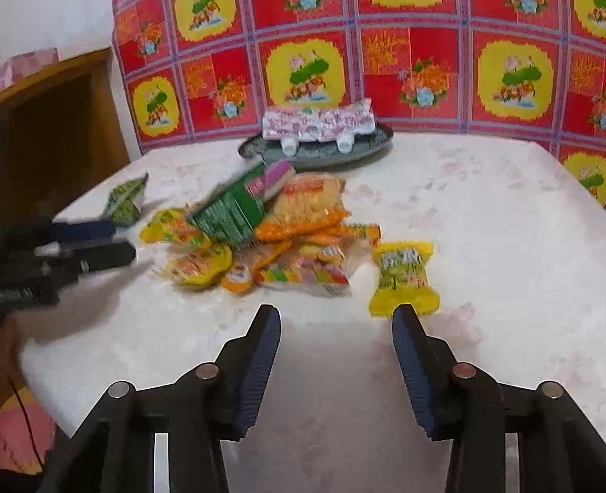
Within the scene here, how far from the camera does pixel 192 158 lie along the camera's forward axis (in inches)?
16.08

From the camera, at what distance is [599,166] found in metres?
0.294

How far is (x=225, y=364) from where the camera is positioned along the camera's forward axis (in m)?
0.085

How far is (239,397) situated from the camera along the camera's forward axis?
7.3cm

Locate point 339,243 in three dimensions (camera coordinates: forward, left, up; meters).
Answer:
(0.158, -0.019, 0.002)

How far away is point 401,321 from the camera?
0.106 meters

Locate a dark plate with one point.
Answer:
[377, 142]

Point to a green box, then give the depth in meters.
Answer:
(232, 207), 0.169 meters

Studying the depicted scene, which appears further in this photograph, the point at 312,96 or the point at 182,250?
the point at 312,96

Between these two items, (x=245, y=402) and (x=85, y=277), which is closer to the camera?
(x=245, y=402)

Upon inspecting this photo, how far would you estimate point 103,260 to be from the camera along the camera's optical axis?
6.41 inches

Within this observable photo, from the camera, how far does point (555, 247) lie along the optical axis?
0.479 ft

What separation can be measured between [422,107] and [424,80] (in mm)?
38

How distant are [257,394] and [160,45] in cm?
55.1

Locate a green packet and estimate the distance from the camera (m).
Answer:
[126, 201], 0.248 m

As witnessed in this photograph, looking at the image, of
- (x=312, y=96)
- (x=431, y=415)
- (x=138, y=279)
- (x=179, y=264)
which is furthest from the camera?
(x=312, y=96)

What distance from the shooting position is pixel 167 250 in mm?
219

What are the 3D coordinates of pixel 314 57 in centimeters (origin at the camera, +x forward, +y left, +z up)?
(36.3, -1.0, 25.5)

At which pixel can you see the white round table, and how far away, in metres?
(537,272), 0.135 metres

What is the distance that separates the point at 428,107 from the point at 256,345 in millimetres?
385

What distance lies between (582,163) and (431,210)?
0.353 metres
